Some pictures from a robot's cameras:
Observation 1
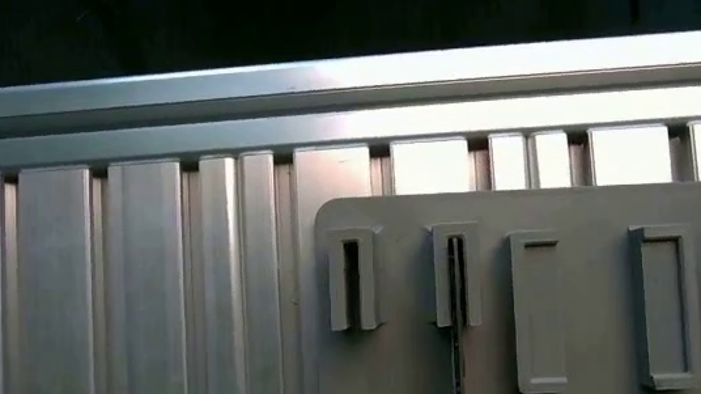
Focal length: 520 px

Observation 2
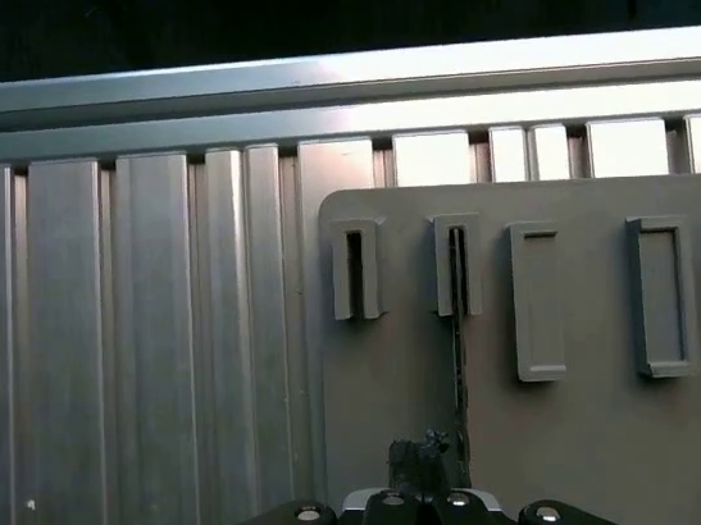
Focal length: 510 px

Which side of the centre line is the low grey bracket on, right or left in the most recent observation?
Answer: right
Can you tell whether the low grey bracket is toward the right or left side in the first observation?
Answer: right
